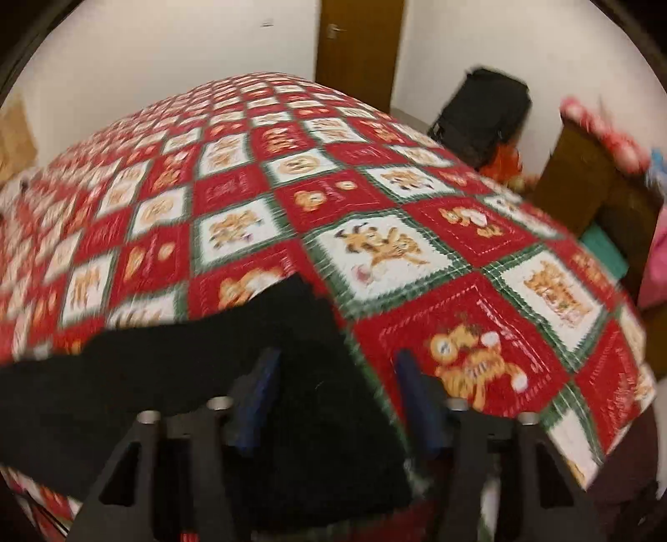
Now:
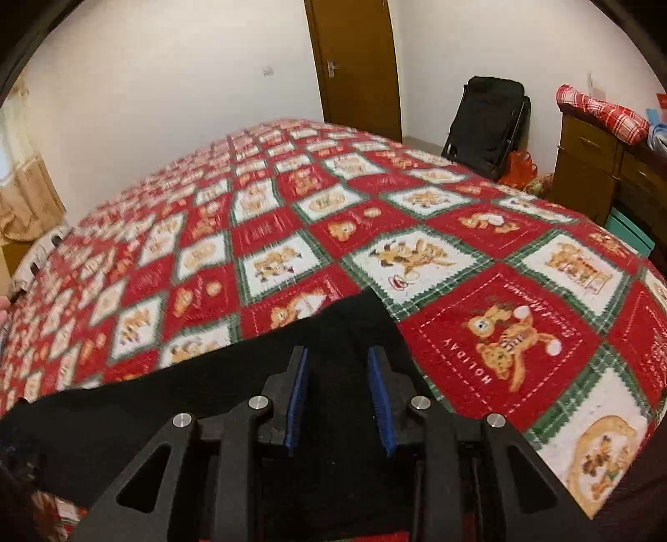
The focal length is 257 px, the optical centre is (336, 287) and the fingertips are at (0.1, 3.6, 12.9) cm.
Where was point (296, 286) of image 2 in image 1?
[251, 258]
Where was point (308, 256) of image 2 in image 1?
[269, 224]
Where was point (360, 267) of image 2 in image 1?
[323, 248]
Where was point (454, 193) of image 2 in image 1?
[438, 178]
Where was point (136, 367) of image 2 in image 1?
[83, 335]
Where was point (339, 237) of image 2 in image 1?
[306, 206]
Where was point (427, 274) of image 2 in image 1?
[396, 271]
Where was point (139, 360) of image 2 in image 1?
[86, 327]
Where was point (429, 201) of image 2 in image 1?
[409, 182]
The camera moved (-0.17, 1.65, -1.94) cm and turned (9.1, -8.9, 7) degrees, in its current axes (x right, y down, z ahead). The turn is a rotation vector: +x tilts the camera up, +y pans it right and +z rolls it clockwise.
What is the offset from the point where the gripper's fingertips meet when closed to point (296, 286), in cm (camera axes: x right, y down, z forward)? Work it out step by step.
Same point in image 1: (251, 258)
Lens distortion: small
With the camera's turn undone = (251, 258) rotated by (-9.1, 8.9, -7) degrees = (293, 307)
Disparity in y = 307 − 286 = 21 px
Pixels from centre = 307 − 287 = 20 px
Depth = (focal length × move down − pixels from centre × move ahead) ÷ disparity = (257 × 1.65 − 20 × (-1.94)) ÷ 21 = (424.05 − (-38.8)) ÷ 21 = 462.85 ÷ 21 = 22.0 cm
Right of the camera = (x − centre x) × depth ÷ focal length = (296 − 336) × 22.0 ÷ 257 = -3.4 cm
Down from the camera = (y − centre y) × depth ÷ focal length = (286 − 287) × 22.0 ÷ 257 = -0.1 cm
Offset = (right, down, depth) − fingertips = (-3.4, -0.1, 22.0) − (0.1, 3.6, 12.9) = (-3.5, -3.7, 9.1) cm
Between the fingers? no
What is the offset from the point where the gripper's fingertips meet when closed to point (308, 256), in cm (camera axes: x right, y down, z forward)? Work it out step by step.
Same point in image 1: (269, 224)
Lens distortion: too large to triangulate
Depth ≈ 24.5 cm
Right of the camera = (x − centre x) × depth ÷ focal length = (308 − 336) × 24.5 ÷ 257 = -2.7 cm
Down from the camera = (y − centre y) × depth ÷ focal length = (256 − 287) × 24.5 ÷ 257 = -3.0 cm
Offset = (right, down, depth) − fingertips = (-2.7, -3.0, 24.5) − (0.1, 3.6, 12.9) = (-2.8, -6.6, 11.6) cm
Between the fingers? no
